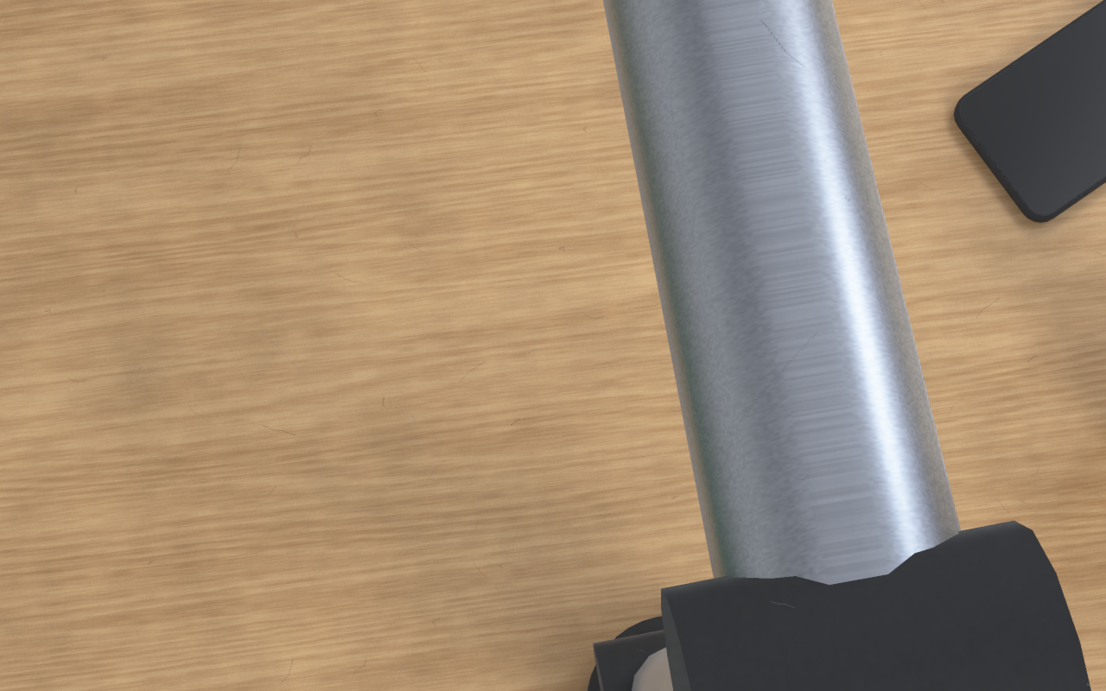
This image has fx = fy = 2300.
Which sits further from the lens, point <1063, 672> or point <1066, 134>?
point <1066, 134>
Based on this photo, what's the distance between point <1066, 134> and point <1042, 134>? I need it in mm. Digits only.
11
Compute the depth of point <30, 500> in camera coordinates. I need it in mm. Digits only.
1050
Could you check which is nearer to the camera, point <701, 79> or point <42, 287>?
point <701, 79>
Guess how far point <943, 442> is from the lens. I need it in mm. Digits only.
1054
